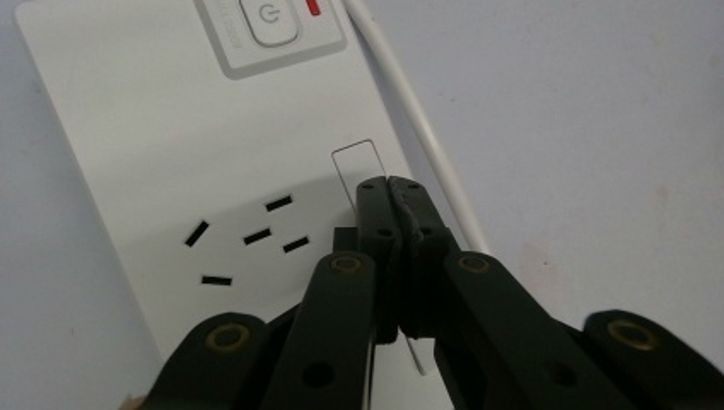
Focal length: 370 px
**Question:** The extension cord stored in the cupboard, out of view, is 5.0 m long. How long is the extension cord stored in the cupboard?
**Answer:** The extension cord in the cupboard is 5.0 m long.

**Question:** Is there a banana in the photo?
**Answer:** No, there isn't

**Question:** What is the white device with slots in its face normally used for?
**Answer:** Supplying power to plugged-in devices

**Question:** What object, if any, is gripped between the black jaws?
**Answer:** Nothing

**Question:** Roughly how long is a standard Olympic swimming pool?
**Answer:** A standard Olympic swimming pool is 50 metres long.

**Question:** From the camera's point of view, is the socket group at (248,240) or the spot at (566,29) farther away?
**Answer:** Probably the spot at (566,29).

